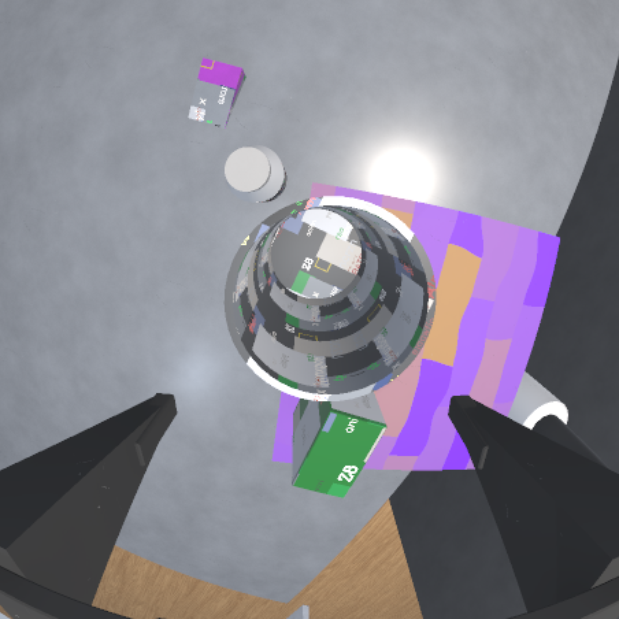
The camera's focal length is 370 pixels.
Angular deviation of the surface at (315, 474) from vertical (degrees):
90
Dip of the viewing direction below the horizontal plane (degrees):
73
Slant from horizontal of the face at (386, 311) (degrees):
89
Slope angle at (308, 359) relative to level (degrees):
89
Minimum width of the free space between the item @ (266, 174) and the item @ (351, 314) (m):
0.015
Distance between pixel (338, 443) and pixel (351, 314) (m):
0.110
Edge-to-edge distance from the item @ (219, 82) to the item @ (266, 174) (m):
0.046
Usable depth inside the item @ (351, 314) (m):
0.187
